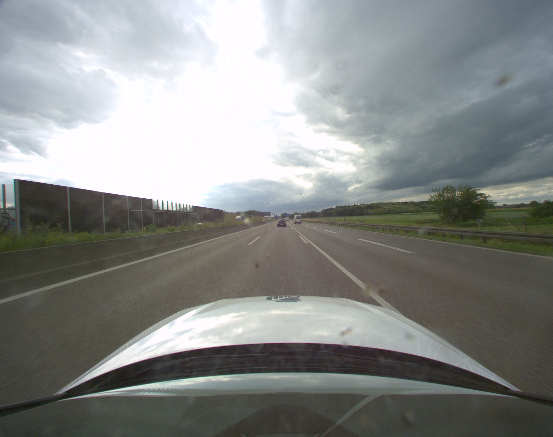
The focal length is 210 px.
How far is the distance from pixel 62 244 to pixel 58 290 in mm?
2384

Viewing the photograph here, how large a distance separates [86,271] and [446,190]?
2289 inches

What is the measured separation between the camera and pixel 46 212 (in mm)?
23993

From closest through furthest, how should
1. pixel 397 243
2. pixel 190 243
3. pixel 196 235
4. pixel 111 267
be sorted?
pixel 111 267 → pixel 397 243 → pixel 190 243 → pixel 196 235

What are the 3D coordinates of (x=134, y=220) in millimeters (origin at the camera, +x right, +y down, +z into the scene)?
(-26872, 609, 38237)

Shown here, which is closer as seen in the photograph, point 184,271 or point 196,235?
point 184,271

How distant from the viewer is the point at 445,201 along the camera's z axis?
42.3 m

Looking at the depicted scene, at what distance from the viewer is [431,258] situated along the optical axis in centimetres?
739

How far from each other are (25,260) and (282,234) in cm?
1703

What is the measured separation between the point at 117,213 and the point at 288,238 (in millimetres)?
32911

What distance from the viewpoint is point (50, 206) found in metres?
24.3

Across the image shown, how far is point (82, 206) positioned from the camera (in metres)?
28.3

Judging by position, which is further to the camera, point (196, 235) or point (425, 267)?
point (196, 235)

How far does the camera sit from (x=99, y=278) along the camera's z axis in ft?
19.1

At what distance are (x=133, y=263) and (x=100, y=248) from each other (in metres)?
1.15

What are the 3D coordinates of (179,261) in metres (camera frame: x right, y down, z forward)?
(-3.94, 1.69, 8.10)

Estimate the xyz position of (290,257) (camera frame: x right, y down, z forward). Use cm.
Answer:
(39, 157, 818)

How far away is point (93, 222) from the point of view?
1175 inches

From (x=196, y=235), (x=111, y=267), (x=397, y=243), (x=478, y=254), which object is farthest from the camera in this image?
(x=196, y=235)

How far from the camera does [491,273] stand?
5349 mm

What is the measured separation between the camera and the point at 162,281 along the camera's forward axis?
5337 millimetres

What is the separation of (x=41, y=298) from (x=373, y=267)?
808 centimetres

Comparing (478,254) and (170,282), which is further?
(478,254)
